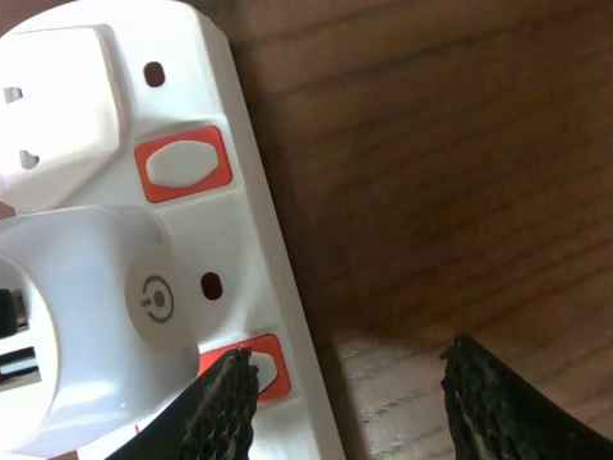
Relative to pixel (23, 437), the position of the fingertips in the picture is higher.
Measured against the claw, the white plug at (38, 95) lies left.
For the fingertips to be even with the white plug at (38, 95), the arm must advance 3.7 centimeters.
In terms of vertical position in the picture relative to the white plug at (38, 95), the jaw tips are further down.
